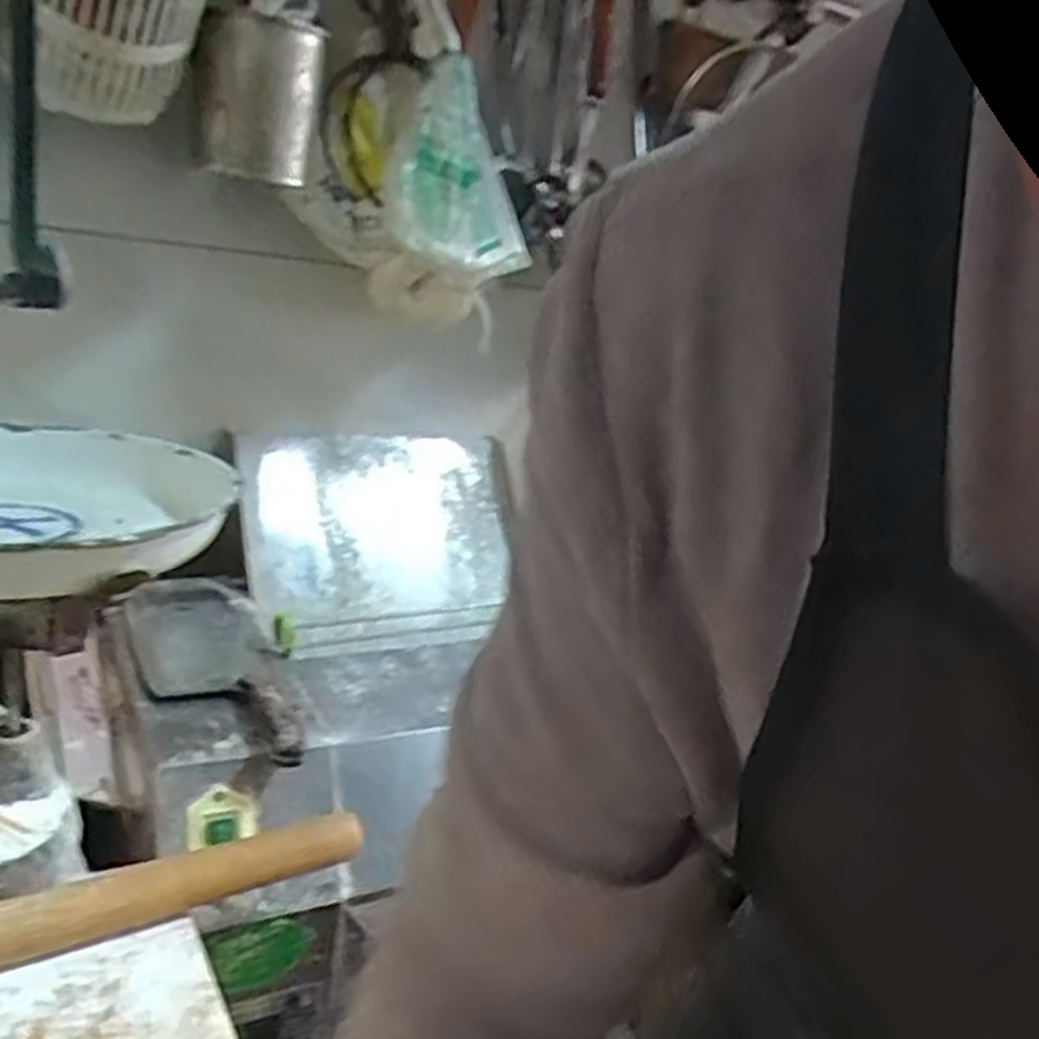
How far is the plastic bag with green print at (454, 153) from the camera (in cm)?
92.3
